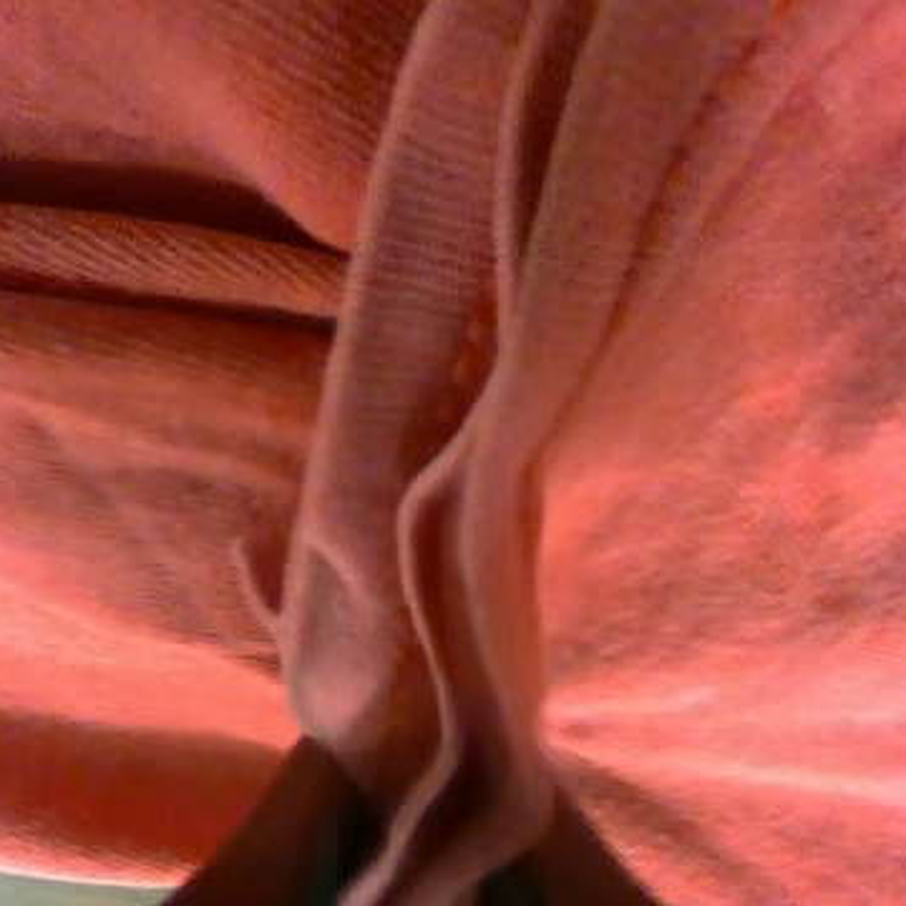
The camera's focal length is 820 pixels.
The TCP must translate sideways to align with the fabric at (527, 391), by 1 cm to the right.
